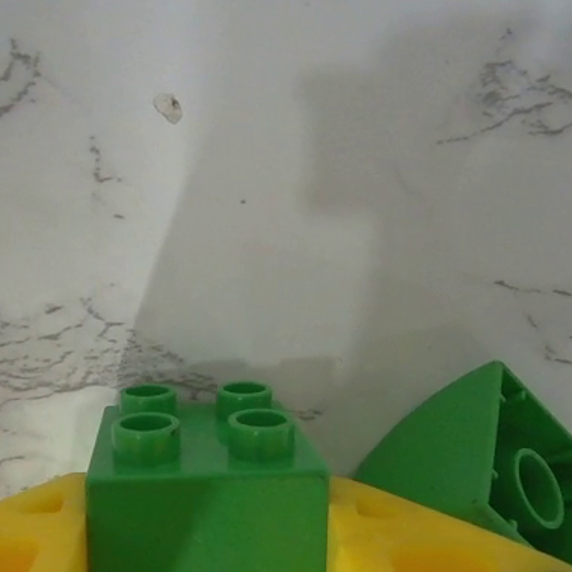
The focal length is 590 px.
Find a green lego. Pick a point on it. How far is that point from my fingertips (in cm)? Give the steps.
Where the fingertips would meet: at (209, 509), depth ≈ 9.5 cm
Green lego: at (210, 494), depth ≈ 7.7 cm
Forward = object depth − fingertip depth = 7.7 − 9.5 = -1.8 cm
Right of the fingertips ≈ 0.0 cm
Down from the fingertips ≈ -0.8 cm
Distance = √(forward² + right² + down²) = √((-1.8)² + 0.0² + (-0.8)²) = 2.0 cm
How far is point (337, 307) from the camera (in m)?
0.108
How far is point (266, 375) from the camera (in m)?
0.109
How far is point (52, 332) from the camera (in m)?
0.103
